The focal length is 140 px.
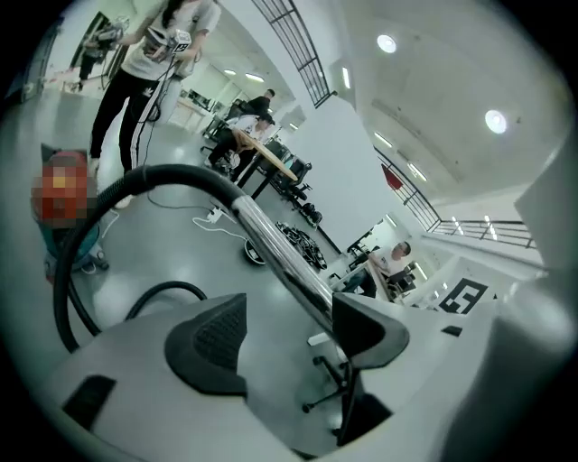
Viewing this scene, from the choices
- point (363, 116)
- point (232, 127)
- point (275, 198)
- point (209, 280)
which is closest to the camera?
point (209, 280)

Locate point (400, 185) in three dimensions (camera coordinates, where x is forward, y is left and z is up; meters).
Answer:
(4.370, -4.406, 1.673)

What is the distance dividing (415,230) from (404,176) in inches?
87.38

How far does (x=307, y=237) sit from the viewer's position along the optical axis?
2474 mm

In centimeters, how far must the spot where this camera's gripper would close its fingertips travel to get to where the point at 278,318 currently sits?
109.0

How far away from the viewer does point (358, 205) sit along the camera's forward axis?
3568mm

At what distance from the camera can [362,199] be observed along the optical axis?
3.51 metres

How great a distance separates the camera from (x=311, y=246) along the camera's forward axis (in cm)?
221.2

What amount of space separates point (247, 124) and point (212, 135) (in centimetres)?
183.0

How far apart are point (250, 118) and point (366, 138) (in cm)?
339.7

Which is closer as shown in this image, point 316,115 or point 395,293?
point 395,293

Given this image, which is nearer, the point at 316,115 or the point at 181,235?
the point at 181,235

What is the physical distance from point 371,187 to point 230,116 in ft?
12.26

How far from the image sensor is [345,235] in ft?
12.46

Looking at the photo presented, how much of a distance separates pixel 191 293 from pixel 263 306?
0.53 metres

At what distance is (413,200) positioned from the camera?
4.26 m

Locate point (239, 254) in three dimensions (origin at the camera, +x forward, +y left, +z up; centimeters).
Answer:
(118.1, 44.0, -24.5)

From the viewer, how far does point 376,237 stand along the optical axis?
532.3 cm

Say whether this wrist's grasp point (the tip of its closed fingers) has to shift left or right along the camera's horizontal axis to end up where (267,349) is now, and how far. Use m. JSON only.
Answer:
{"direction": "left", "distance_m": 0.144}

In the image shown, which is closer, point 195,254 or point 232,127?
point 195,254

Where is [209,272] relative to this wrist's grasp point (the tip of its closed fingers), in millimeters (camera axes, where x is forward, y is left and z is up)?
(743, 556, -257)

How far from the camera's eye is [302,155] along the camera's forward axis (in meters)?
3.95

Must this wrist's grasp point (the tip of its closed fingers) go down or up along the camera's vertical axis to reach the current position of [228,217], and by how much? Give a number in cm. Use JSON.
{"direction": "up", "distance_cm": 17.2}

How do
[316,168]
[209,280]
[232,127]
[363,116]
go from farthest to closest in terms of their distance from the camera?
1. [363,116]
2. [316,168]
3. [232,127]
4. [209,280]

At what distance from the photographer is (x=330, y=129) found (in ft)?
11.82

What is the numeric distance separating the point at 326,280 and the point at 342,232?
2126 mm

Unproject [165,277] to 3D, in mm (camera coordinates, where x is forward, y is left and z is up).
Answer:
(601, 704, -286)
